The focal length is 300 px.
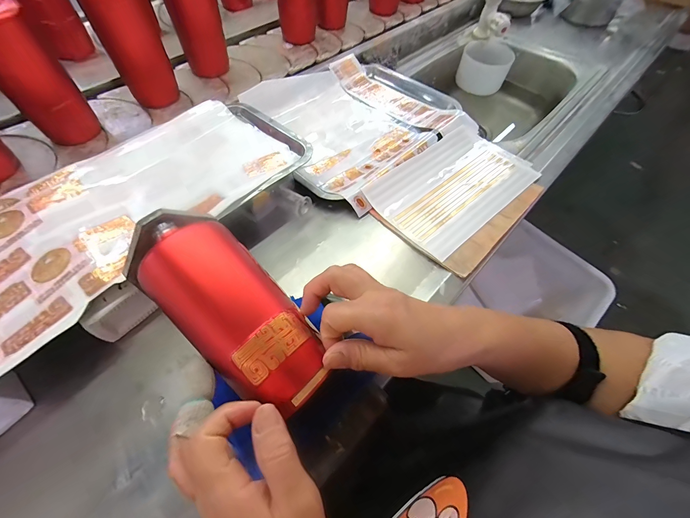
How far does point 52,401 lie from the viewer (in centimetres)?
30.9

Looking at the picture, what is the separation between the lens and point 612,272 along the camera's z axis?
1251 mm

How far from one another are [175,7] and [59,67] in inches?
7.99

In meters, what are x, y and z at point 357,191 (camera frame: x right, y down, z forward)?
(0.019, -0.098, 0.436)

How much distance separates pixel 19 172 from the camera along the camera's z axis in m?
0.445

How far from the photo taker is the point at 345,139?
53.1 cm

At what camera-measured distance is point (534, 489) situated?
0.190 metres

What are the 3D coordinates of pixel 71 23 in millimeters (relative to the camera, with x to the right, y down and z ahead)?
(-508, -438, 555)

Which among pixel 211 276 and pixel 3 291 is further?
pixel 3 291

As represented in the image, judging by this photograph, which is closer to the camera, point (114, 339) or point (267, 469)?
point (267, 469)

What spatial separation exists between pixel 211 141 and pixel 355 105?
28.6cm

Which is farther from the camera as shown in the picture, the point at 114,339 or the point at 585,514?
the point at 114,339

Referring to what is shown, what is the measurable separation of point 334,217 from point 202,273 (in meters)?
0.232

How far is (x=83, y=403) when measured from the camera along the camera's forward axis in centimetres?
30.9

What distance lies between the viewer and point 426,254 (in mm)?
401

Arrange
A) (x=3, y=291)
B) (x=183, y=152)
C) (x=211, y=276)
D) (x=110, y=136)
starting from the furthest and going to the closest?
(x=110, y=136)
(x=183, y=152)
(x=3, y=291)
(x=211, y=276)

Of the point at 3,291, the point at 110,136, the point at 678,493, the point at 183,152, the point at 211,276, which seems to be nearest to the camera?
the point at 678,493

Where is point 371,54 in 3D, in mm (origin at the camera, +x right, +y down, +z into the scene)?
(56, -432, 629)

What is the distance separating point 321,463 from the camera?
0.263 m

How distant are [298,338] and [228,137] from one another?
1.174ft

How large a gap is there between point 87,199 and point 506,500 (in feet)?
1.689

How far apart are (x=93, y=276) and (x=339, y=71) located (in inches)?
21.82

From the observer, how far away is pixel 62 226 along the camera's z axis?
34.4 cm
